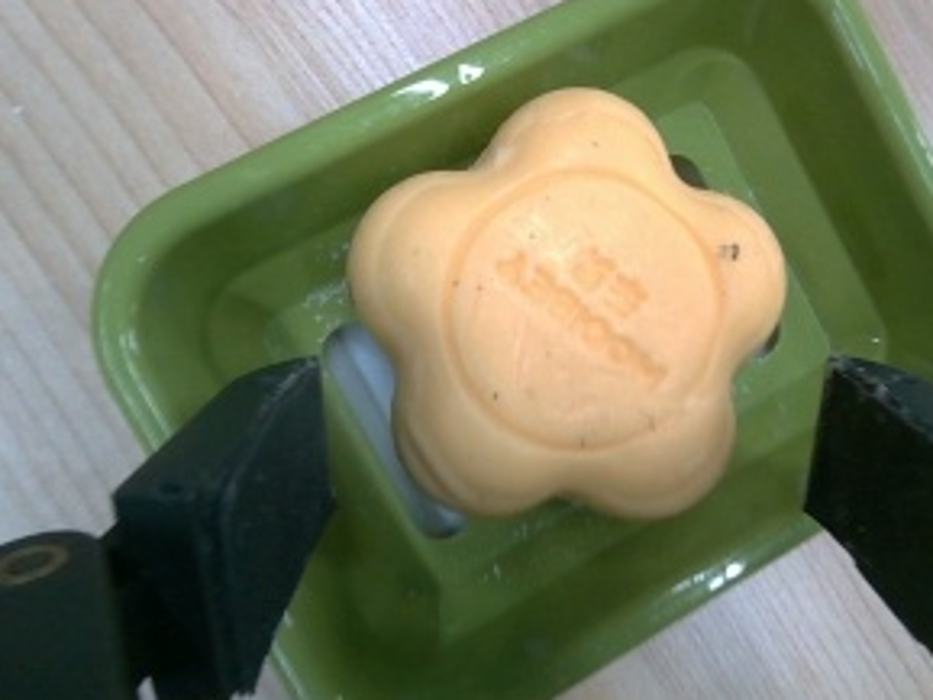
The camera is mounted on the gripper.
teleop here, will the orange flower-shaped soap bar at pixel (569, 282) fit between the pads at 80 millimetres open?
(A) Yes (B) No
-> (A)
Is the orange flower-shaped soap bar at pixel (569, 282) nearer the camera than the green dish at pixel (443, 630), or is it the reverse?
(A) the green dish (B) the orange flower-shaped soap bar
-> (B)
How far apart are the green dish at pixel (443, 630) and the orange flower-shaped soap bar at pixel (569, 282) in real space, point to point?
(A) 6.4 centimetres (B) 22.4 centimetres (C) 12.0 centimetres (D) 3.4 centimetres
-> (A)
